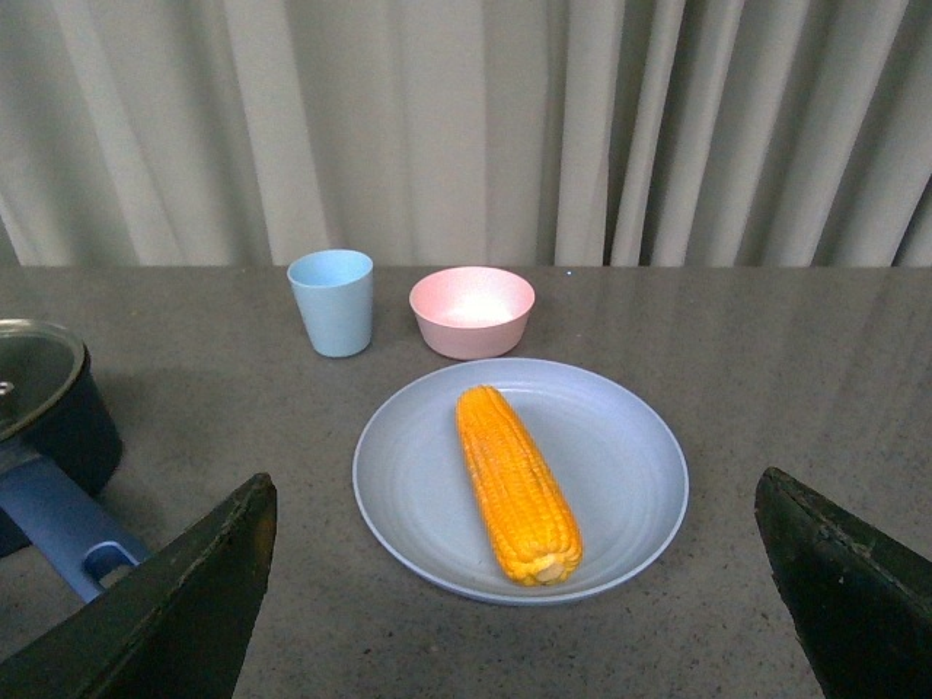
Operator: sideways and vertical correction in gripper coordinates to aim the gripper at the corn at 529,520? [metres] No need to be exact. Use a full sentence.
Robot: To line the gripper up with the corn at 529,520 in its own frame, it should move 0.03 metres to the right and 0.18 metres down.
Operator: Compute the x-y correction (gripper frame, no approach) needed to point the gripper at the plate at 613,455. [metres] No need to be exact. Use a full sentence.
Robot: The in-plane displacement from the gripper axis to the plate at 613,455 amounts to 0.10 metres to the right and 0.21 metres down.
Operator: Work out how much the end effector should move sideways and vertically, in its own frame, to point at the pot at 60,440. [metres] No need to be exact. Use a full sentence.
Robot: The in-plane displacement from the gripper axis to the pot at 60,440 amounts to 0.27 metres to the left and 0.16 metres down.
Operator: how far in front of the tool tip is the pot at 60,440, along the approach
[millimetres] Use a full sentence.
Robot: In the gripper's forward direction, the gap from the tips to the pot at 60,440 measures 216 millimetres.
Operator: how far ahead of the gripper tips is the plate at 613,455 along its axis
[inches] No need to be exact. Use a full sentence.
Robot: The approach-axis offset between the TCP and the plate at 613,455 is 10 inches.
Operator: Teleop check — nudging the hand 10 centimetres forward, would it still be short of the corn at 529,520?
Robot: yes
